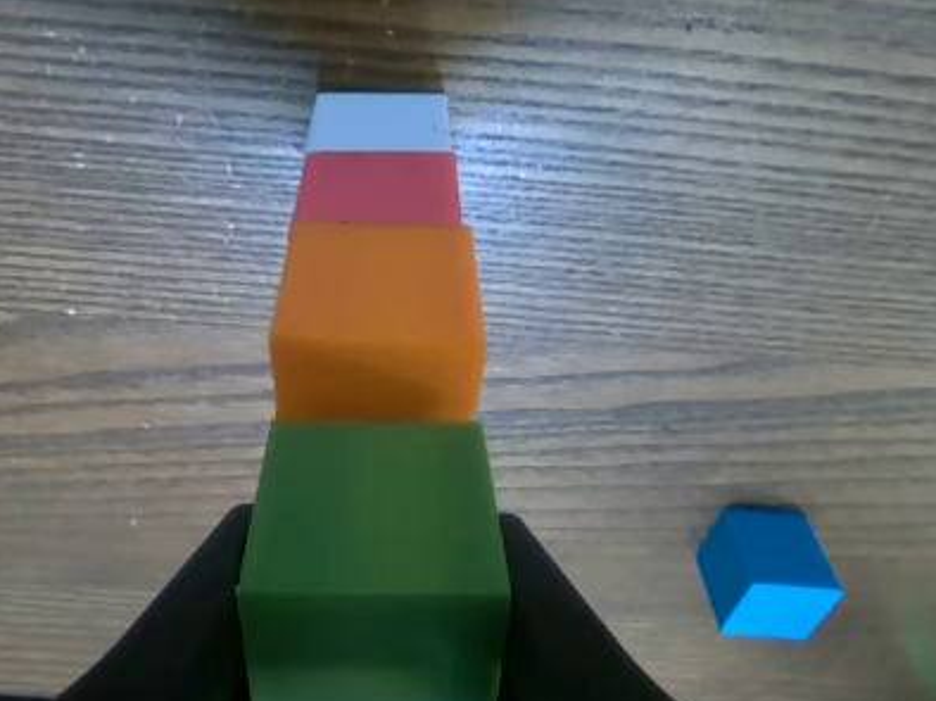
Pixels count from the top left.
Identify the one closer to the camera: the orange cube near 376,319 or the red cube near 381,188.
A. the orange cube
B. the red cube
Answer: A. the orange cube
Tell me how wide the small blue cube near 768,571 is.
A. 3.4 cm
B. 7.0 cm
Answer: A. 3.4 cm
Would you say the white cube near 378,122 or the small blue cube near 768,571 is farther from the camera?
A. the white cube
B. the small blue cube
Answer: B. the small blue cube
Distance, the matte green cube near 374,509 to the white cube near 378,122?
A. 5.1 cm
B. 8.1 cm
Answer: B. 8.1 cm
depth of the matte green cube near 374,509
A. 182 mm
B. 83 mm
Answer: B. 83 mm
